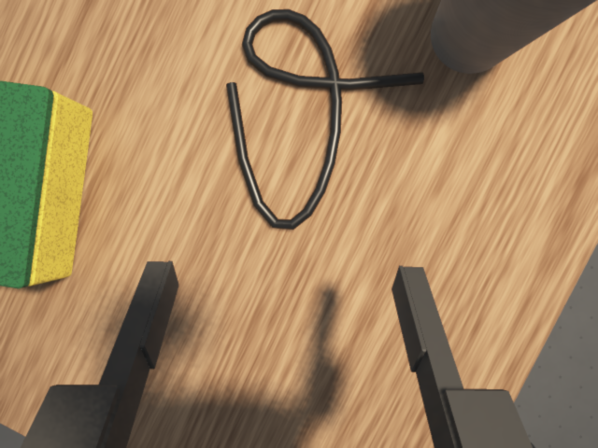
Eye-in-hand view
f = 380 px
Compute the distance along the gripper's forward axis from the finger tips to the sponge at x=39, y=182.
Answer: About 68 millimeters.
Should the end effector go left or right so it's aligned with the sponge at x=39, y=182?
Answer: Left.
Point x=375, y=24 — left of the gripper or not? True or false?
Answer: False.
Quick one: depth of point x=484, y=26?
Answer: About 166 millimeters.
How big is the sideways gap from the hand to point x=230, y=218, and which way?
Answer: Left 37 millimeters.
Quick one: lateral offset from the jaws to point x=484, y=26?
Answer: Right 87 millimeters.
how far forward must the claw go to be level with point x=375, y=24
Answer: About 152 millimeters.
